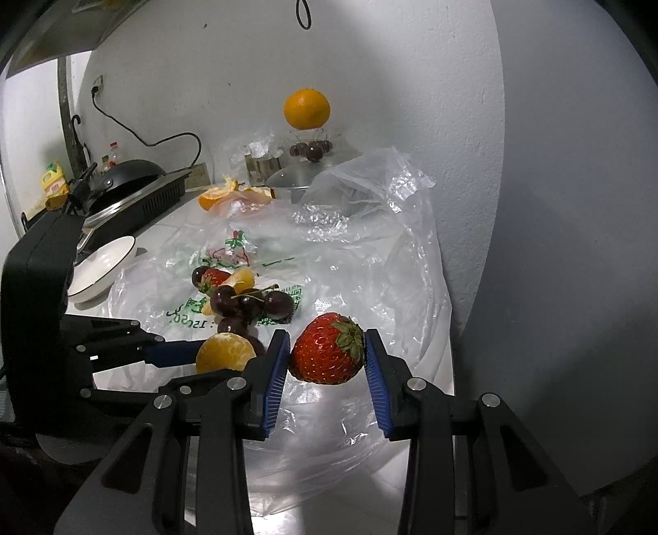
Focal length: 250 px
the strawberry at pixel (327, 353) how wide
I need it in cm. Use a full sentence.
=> The strawberry at pixel (327, 353) is roughly 3.1 cm across.
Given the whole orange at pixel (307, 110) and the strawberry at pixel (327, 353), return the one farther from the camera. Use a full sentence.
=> Of the whole orange at pixel (307, 110) and the strawberry at pixel (327, 353), the more remote from the camera is the whole orange.
